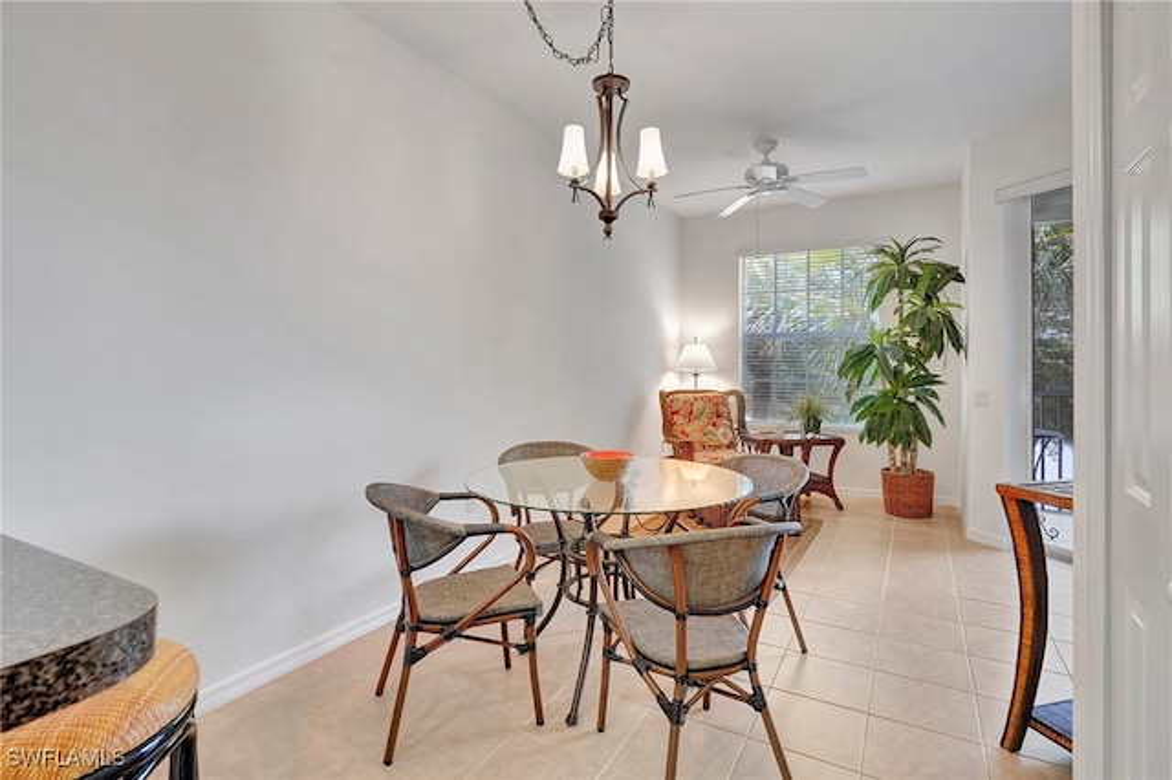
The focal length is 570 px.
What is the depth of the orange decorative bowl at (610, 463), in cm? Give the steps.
Edges: (581, 455), (634, 455)
True size ≈ 21.6 cm
Size in the image = 634 - 581 = 53 px
Depth = focal length · true size / size in the image = 570 · 21.6 / 53 = 232.3 cm
